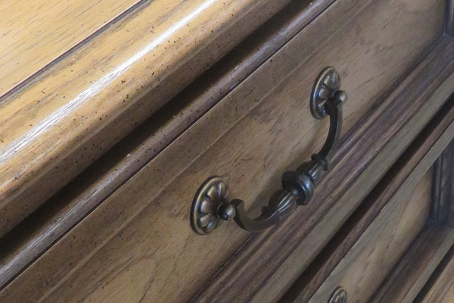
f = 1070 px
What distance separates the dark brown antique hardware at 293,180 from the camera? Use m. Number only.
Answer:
0.486
